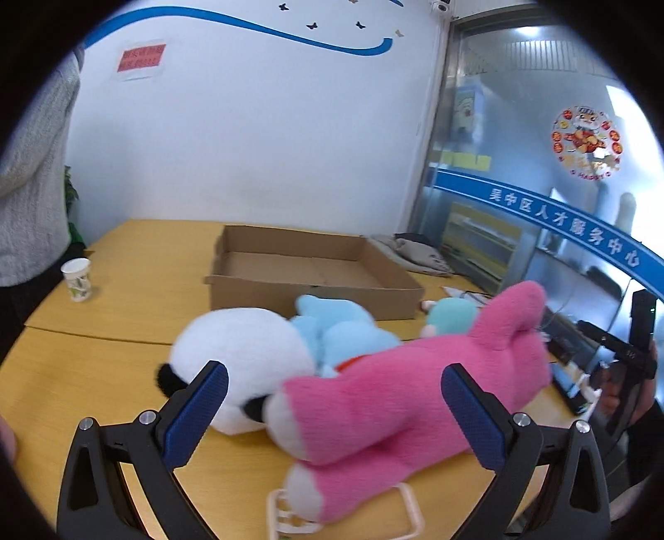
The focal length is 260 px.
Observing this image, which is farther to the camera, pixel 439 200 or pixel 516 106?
pixel 439 200

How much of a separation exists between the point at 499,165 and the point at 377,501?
114.0 cm

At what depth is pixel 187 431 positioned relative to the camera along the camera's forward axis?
0.227ft

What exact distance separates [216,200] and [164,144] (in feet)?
1.103

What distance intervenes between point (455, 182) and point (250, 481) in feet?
4.184

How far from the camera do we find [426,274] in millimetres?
903

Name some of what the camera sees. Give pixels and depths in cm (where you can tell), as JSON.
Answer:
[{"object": "bench", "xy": [104, 366]}, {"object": "pink plush toy", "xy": [407, 399], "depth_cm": 17.6}, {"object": "shallow brown cardboard box", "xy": [311, 266], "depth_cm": 70.2}]

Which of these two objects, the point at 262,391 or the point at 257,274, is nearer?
the point at 262,391

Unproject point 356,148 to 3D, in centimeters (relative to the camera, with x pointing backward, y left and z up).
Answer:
(-100.0, -10.2, 61.0)

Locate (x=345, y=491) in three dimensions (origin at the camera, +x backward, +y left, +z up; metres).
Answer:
(-0.160, -0.010, -0.167)

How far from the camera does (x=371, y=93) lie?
0.884 metres

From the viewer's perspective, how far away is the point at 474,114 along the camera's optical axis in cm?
85.8

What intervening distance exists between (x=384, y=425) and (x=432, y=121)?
136.2cm

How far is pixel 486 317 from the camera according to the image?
0.249 m

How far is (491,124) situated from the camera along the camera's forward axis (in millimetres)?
786

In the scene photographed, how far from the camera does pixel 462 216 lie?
3.363 ft

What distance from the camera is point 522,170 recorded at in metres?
0.700
